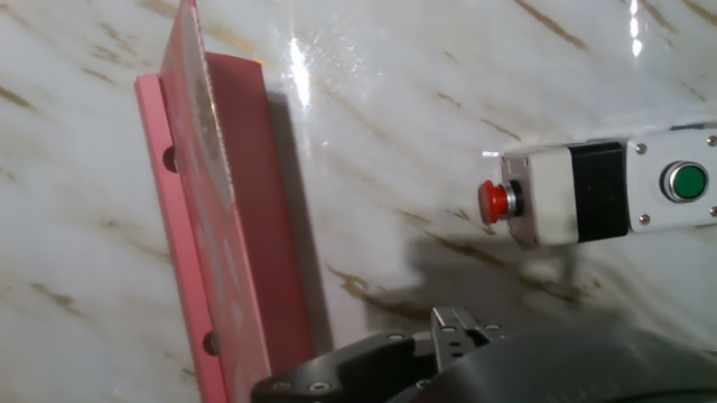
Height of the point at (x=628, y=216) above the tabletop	0.070 m
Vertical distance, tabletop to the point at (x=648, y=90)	0.000 m
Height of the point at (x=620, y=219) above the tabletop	0.071 m
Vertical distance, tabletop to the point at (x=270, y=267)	0.044 m
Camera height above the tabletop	0.438 m
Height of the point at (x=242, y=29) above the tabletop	0.000 m
